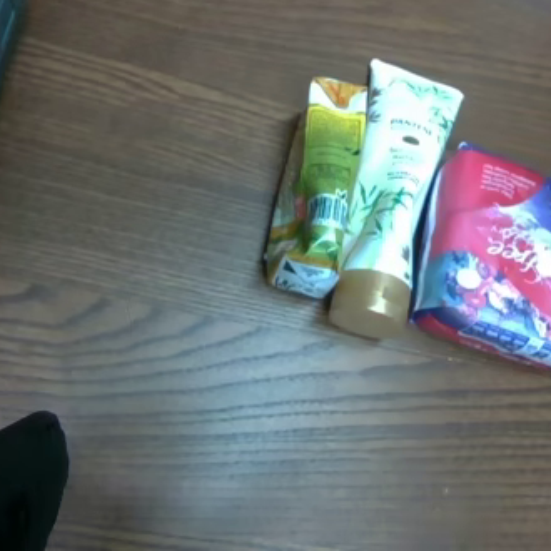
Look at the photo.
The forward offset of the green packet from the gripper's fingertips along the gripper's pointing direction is 22 centimeters.
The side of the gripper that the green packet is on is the left.
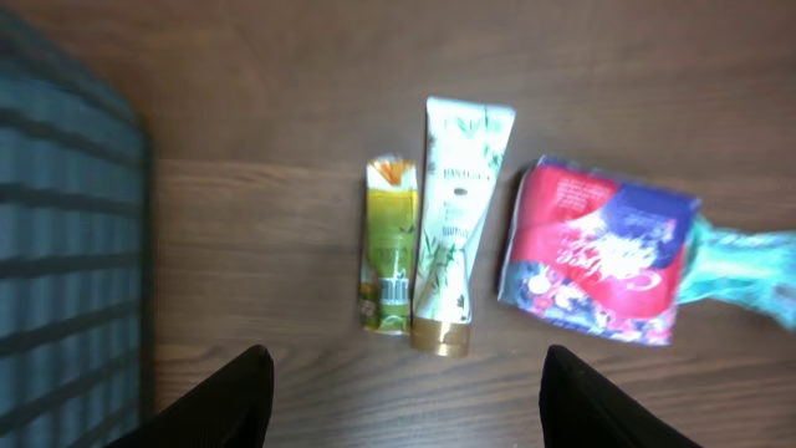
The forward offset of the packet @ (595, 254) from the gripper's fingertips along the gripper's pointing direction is 19 centimeters.
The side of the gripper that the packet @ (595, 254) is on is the right.
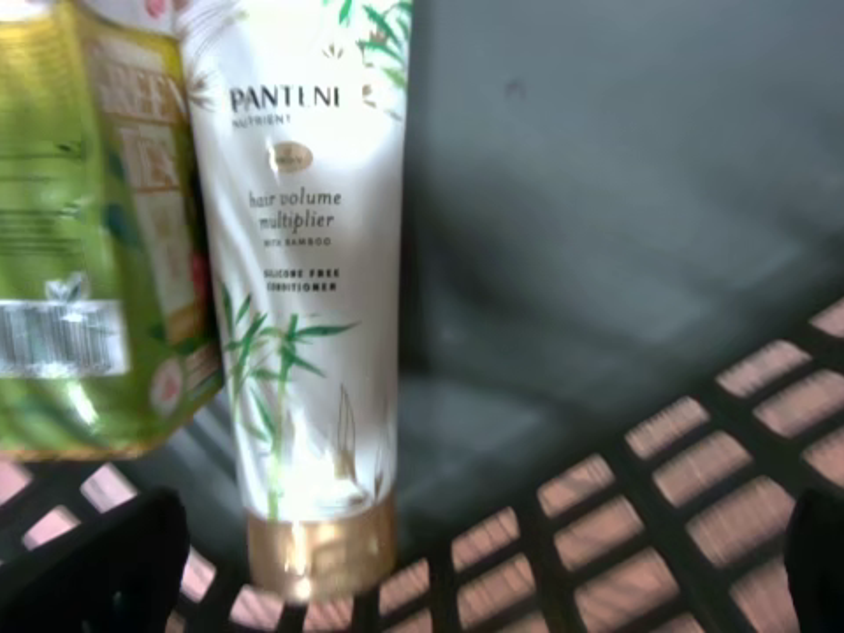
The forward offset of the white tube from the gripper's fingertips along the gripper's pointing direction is 10 centimeters.
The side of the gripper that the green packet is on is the left.
